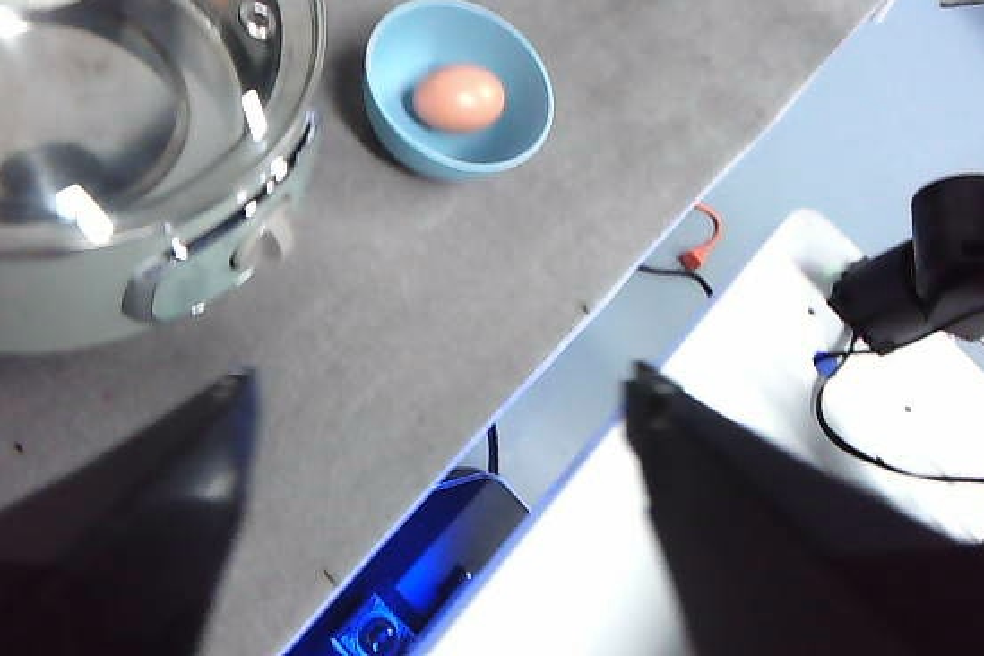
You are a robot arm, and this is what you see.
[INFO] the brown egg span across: 5.4 centimeters
